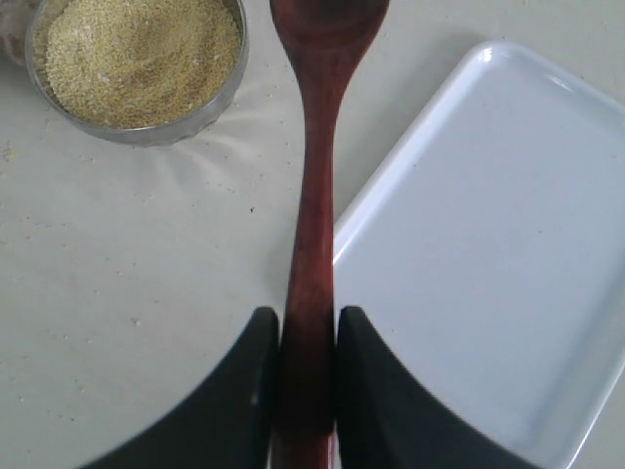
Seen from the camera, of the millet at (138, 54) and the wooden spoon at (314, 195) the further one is the millet.
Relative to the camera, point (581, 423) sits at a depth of 301 millimetres.
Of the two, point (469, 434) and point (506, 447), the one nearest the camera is point (469, 434).
